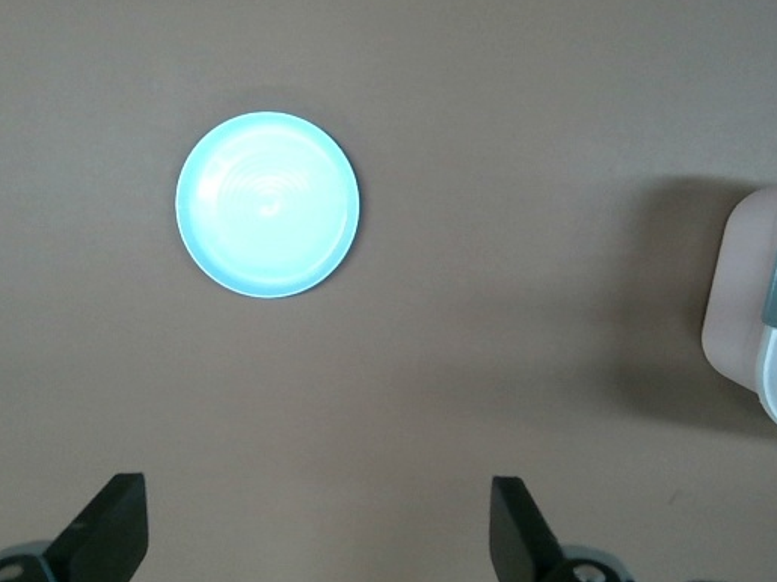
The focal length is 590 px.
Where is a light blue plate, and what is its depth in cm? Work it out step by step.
Pixel: (267, 195)
Edges: (202, 140), (333, 270)
Size in pixels = √((333 - 202)² + (270 - 140)²) = 185 px
Real size ≈ 18.5 cm
Distance from the camera = focal length · real size / size in pixels = 590 · 18.5 / 185 = 59.0 cm
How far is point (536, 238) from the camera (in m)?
0.60
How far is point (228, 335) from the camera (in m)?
0.62
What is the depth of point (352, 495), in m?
0.64
